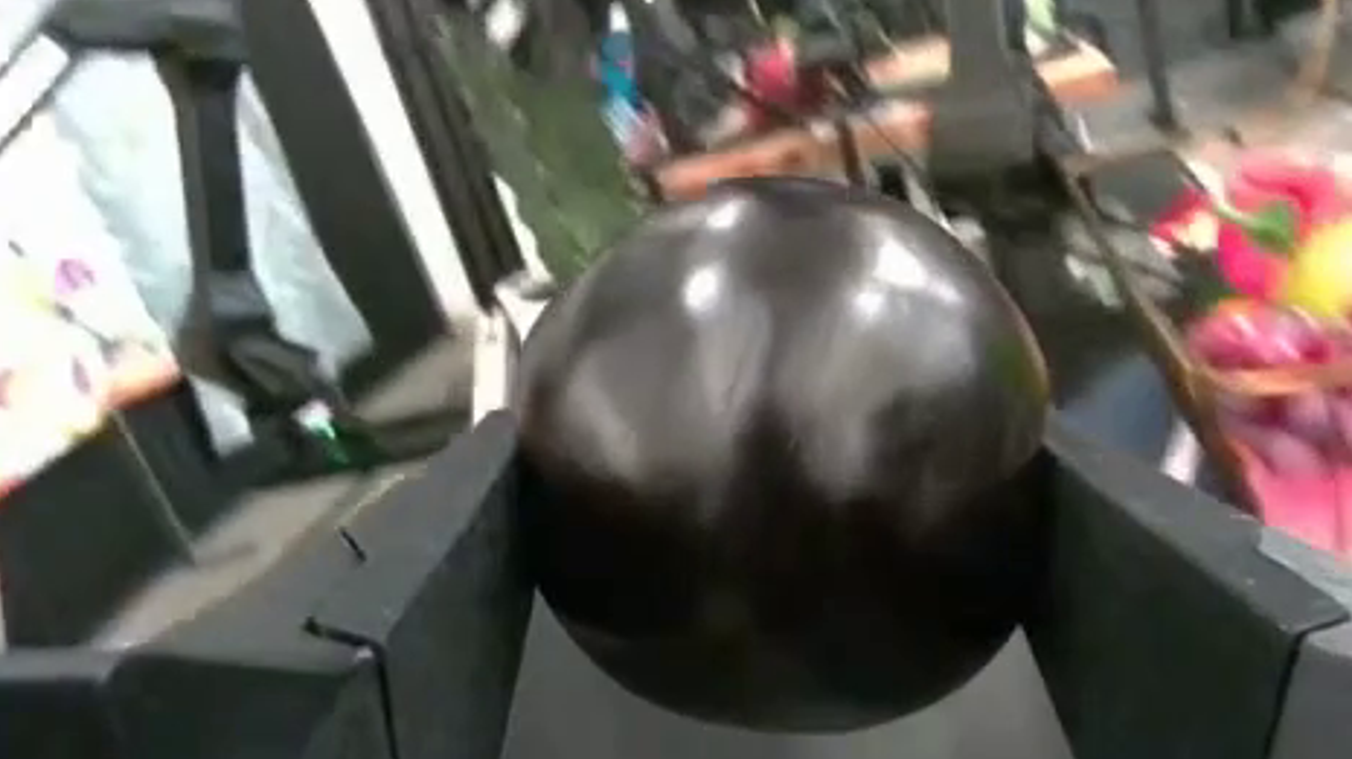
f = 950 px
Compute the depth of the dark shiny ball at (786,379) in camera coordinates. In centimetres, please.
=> around 8.3 centimetres
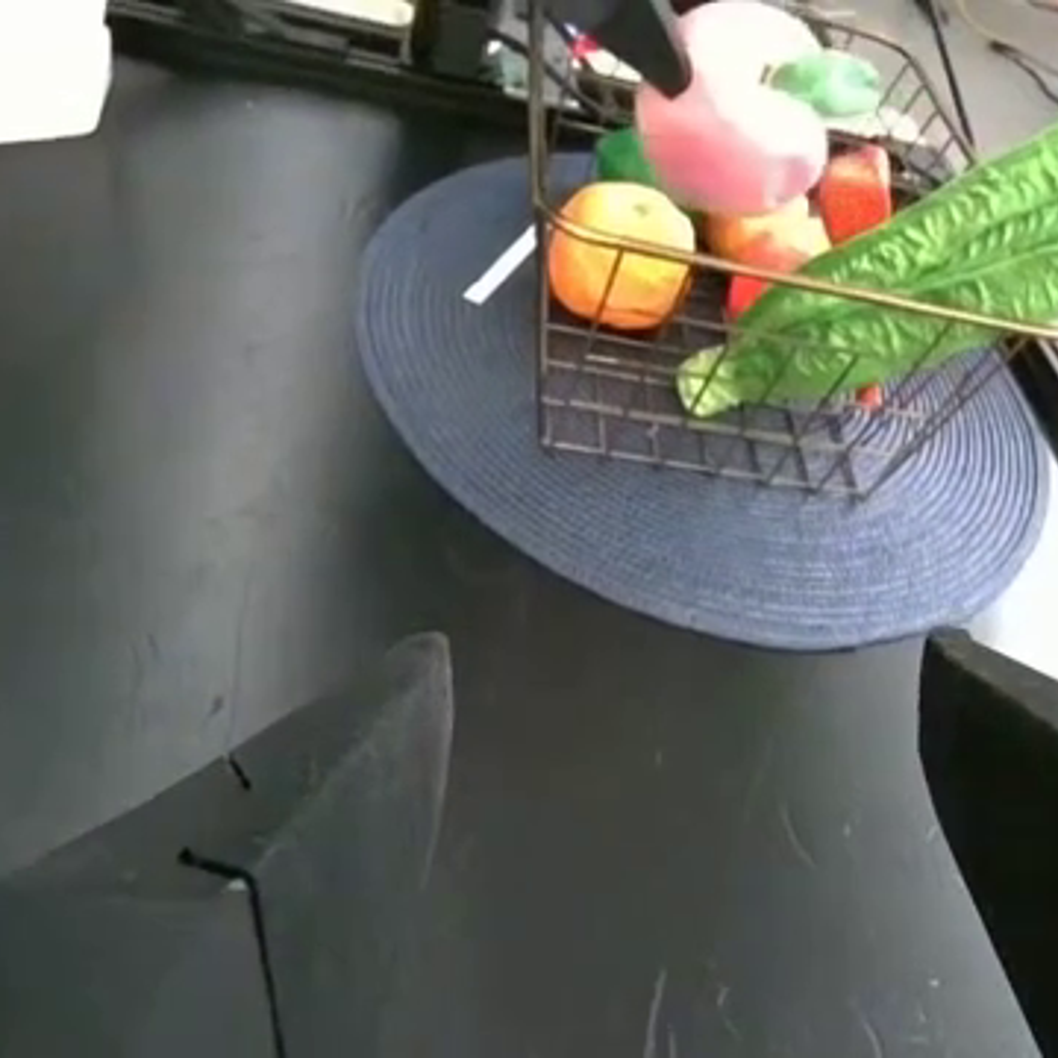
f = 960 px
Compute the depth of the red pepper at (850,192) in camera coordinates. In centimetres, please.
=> around 38.9 centimetres
